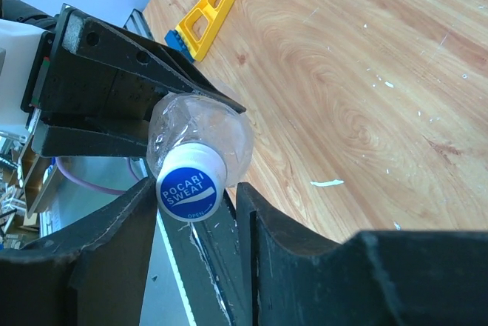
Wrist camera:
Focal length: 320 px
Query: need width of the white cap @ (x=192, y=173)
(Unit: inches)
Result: It's about 1.1 inches across.
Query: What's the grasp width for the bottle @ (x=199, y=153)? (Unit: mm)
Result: 60 millimeters, roughly.
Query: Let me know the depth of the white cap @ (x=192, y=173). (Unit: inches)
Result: Roughly 5.3 inches.
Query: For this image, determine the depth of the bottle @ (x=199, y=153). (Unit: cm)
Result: It's 14.2 centimeters away.
